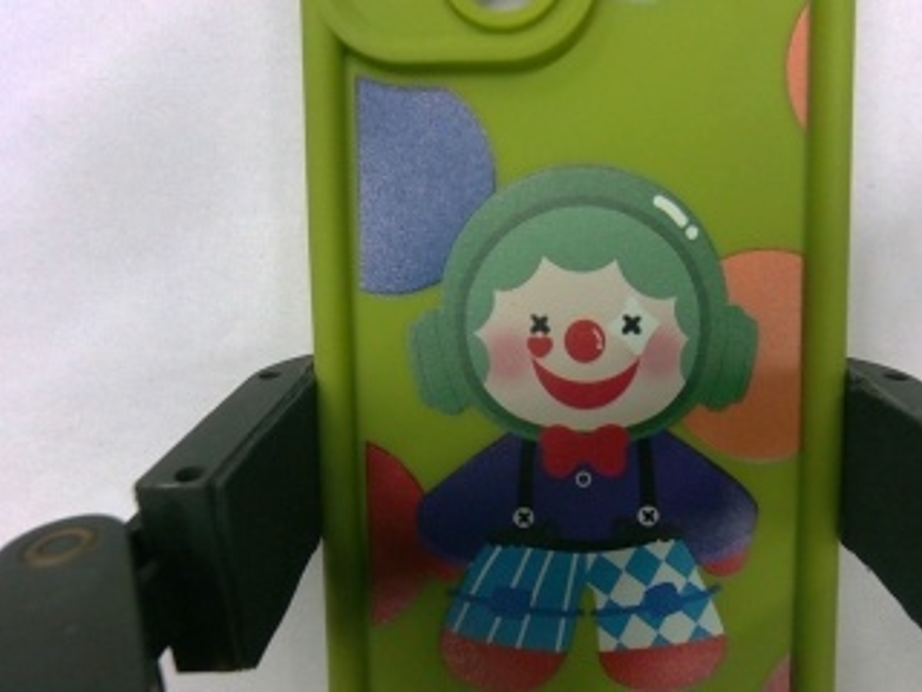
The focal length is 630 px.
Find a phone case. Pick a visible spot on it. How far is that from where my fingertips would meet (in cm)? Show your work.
Where the fingertips would meet: at (574, 387), depth ≈ 11.4 cm
Phone case: at (577, 151), depth ≈ 7.7 cm
Ahead = object depth − fingertip depth = 7.7 − 11.4 = -3.7 cm
Right of the fingertips ≈ -0.3 cm
Down from the fingertips ≈ -3.1 cm
Distance = √(ahead² + right² + down²) = √((-3.7)² + (-0.3)² + (-3.1)²) = 4.8 cm
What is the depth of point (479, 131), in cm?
7.7
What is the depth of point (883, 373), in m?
0.08
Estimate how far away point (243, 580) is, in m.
0.06
